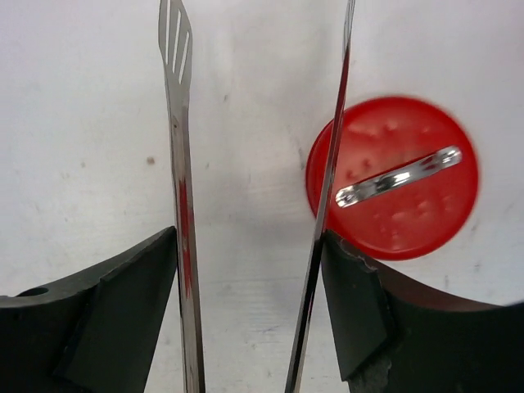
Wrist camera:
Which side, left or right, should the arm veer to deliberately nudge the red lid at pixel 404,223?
right
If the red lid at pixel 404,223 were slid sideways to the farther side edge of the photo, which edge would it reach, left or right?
left
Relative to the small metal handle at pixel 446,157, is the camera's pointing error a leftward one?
yes
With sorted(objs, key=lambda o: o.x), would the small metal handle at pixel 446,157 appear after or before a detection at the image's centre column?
after
